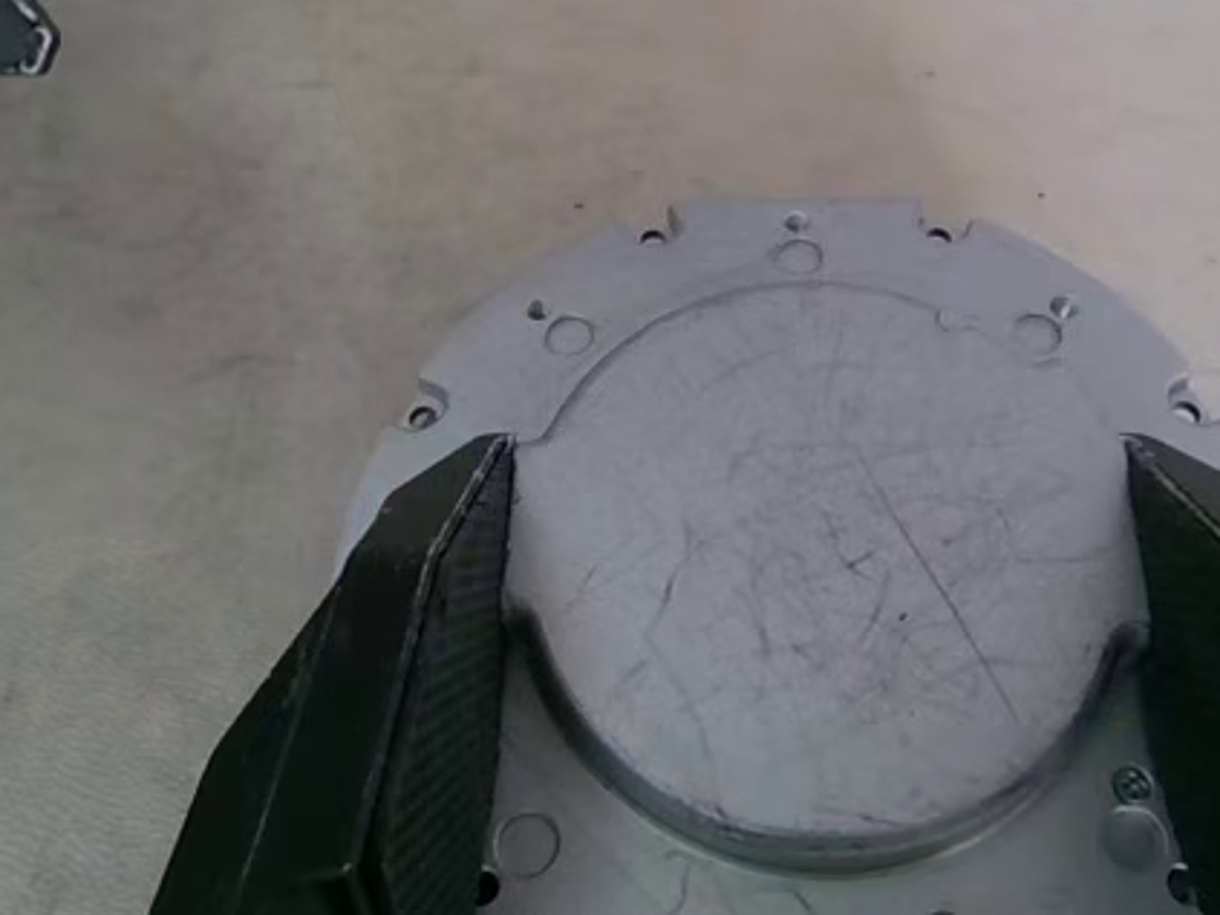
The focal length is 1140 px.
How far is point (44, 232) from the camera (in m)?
0.15
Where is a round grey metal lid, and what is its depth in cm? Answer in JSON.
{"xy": [829, 596], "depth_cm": 9.4}
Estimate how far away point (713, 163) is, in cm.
16.1
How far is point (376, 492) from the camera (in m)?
0.11
